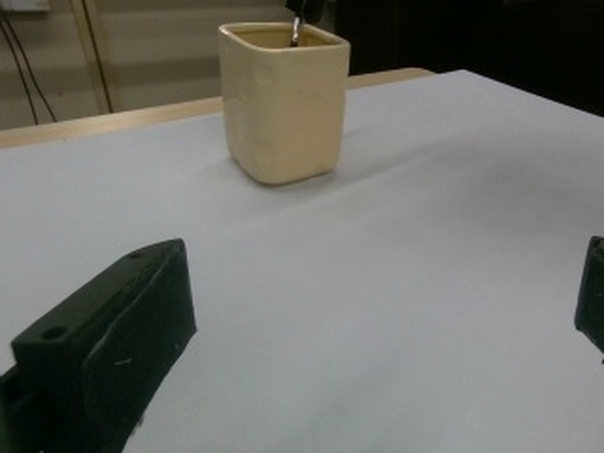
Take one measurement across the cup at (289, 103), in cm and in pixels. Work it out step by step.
Physical size ≈ 9.6 cm
Edges: (223, 103), (344, 103)
Size in the image = 344 − 223 = 121 px
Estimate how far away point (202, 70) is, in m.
1.548
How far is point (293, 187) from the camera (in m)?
0.340
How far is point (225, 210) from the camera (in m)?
0.305
